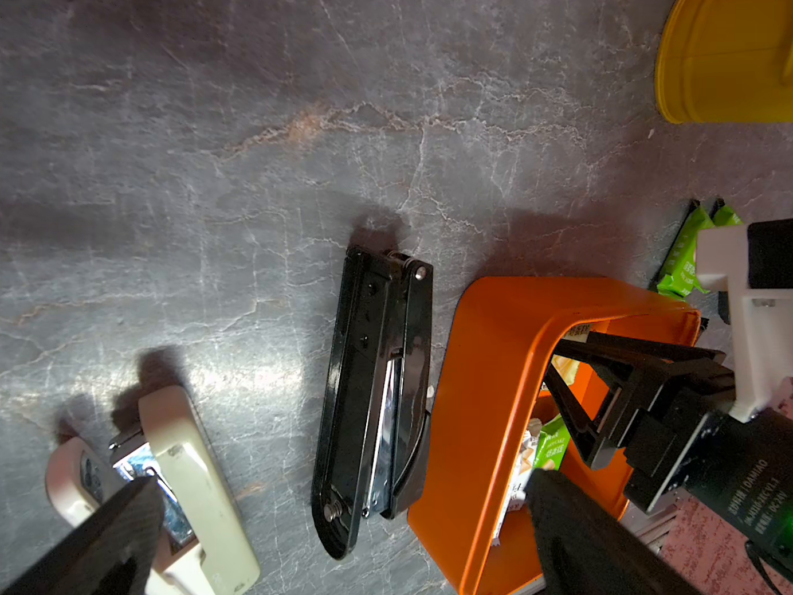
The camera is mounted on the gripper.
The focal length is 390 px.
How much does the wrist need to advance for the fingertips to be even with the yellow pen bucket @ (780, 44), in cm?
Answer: 17.4 cm
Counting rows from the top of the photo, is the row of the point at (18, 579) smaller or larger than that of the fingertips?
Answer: larger
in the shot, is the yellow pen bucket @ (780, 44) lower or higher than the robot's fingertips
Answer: higher
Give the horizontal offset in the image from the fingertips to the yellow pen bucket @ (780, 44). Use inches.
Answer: 9.2 in right
